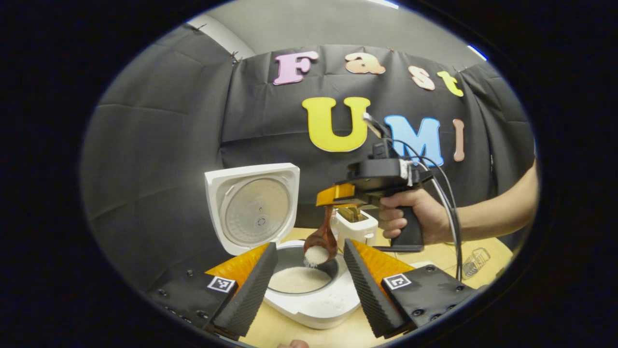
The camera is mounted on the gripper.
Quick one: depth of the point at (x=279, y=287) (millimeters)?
345 mm.

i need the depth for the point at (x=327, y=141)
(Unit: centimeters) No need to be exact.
75 cm.

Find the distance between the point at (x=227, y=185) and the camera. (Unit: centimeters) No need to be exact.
26 cm.

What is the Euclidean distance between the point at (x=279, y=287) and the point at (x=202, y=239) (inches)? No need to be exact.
21 in.

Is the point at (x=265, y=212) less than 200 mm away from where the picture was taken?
No.

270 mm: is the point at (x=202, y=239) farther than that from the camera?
Yes.

